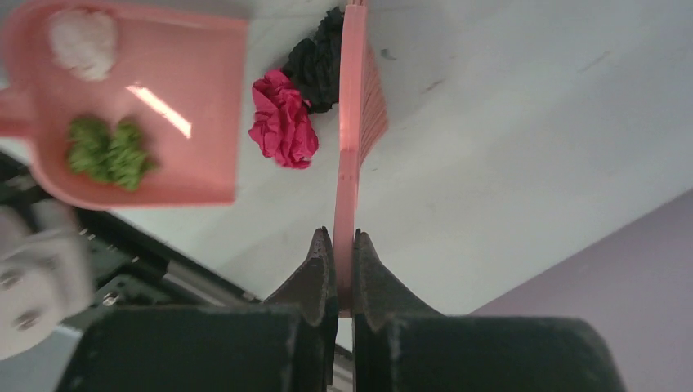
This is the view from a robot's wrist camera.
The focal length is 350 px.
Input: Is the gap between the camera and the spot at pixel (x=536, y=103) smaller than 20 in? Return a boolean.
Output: true
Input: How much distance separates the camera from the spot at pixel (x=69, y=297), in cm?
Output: ~13.0 cm
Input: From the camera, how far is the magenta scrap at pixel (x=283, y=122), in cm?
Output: ~24.1 cm
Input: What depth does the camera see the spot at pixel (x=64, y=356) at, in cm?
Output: ~37.5 cm
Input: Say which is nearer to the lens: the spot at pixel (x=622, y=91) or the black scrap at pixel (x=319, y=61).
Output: the black scrap at pixel (x=319, y=61)
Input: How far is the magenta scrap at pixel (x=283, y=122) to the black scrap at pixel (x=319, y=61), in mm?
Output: ~47 mm
